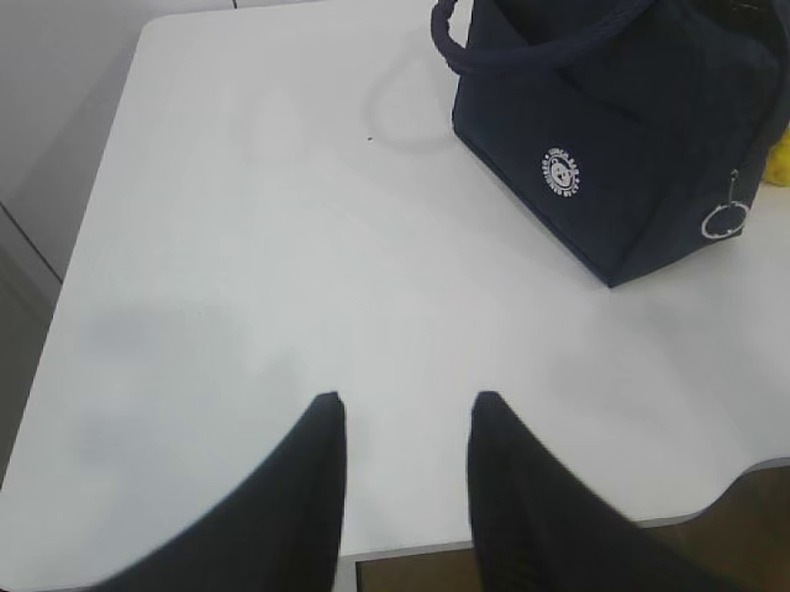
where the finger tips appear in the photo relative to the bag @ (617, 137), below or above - below
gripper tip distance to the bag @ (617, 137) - 0.29 metres
